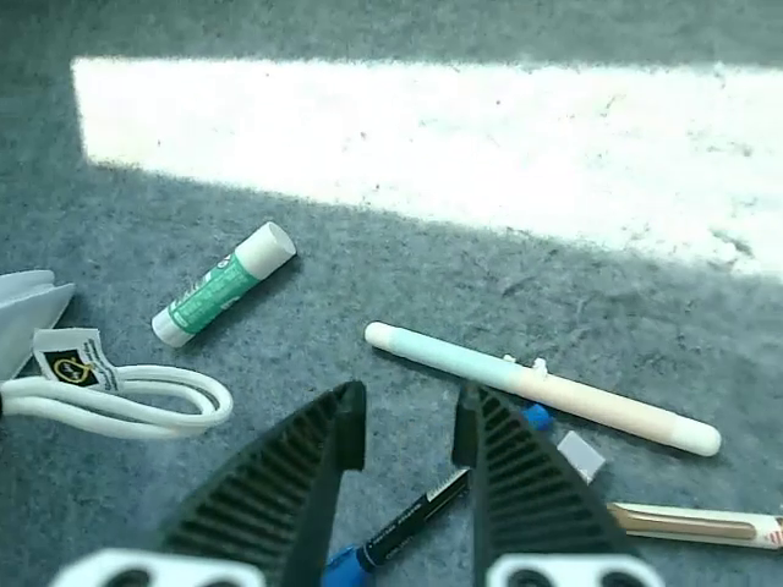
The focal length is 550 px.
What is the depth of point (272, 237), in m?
0.259
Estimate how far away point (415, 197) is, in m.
0.255
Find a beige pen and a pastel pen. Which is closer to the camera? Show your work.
Beige pen: at (697, 524), depth ≈ 18.6 cm
Pastel pen: at (538, 389), depth ≈ 21.3 cm
Comparison: 18.6 < 21.3
Closer: beige pen
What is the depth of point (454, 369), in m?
0.226
